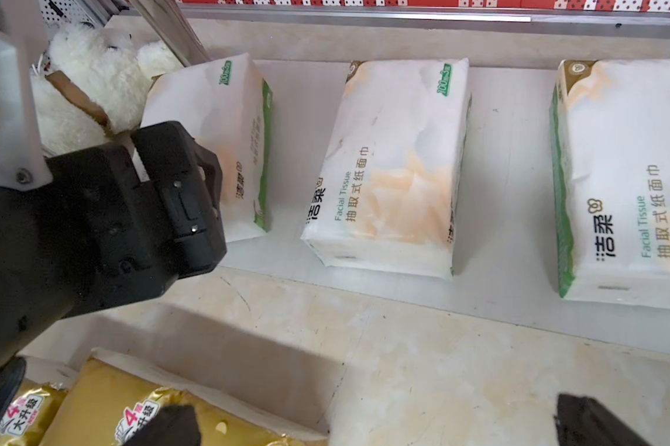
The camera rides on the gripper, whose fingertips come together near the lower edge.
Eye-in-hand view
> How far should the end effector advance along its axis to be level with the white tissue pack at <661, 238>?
0.106 m
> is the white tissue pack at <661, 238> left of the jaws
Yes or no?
no
